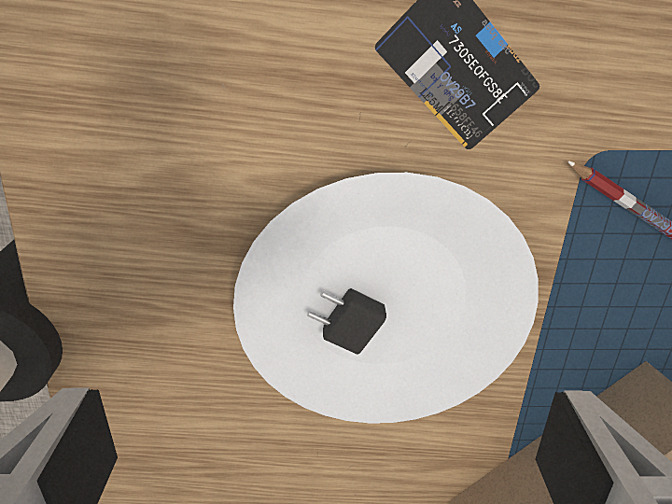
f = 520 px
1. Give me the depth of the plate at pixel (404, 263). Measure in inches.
14
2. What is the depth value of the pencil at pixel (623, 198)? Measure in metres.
0.33
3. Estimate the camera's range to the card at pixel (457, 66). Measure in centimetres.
29
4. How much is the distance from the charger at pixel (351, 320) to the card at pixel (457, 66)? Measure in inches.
7
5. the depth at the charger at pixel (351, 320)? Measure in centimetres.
35
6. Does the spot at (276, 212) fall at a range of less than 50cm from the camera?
Yes
